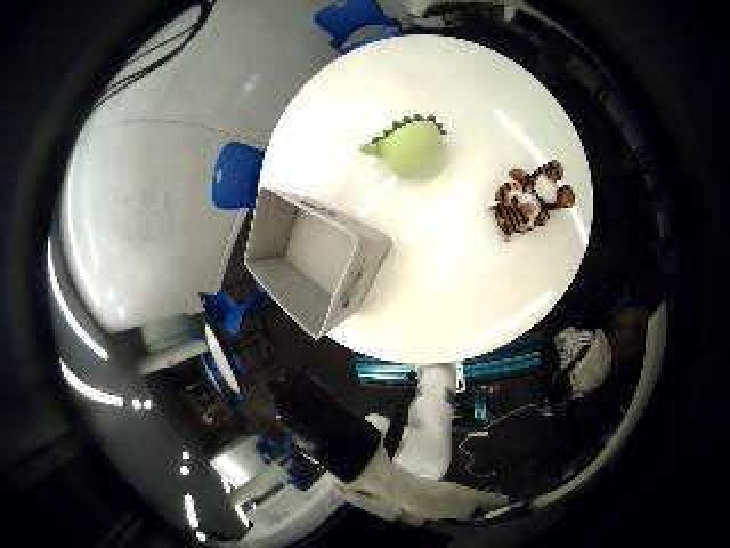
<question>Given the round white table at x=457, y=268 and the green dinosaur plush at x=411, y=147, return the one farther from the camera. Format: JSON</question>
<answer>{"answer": "round white table"}</answer>
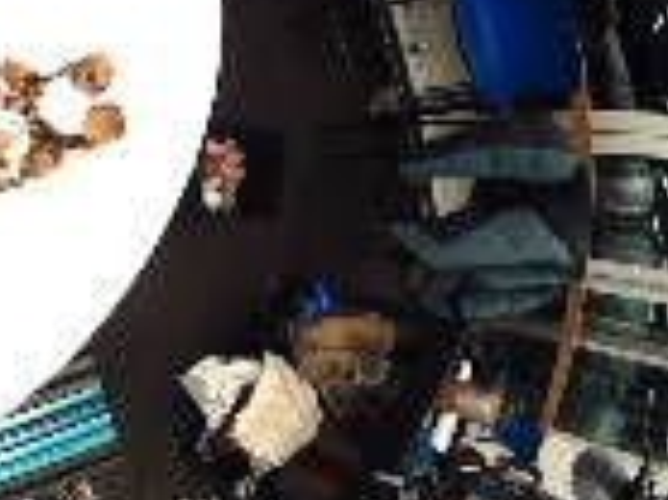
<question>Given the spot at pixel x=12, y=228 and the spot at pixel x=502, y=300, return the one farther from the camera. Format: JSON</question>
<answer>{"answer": "spot at pixel x=502, y=300"}</answer>
